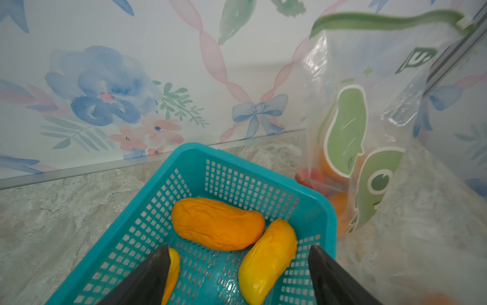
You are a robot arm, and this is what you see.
Lateral offset direction of the wrinkled orange mango at pixel x=218, y=224 relative to the TCP: left or right?
Left

Determine the axial distance between the fingertips and the teal basket at pixel x=199, y=150.
197 millimetres

Is the arm lined up on the teal basket at pixel x=199, y=150, give or take 50 millimetres?
No

What forward distance along the approach axis separates the fingertips from the wrinkled orange mango at pixel x=218, y=224?
126 millimetres

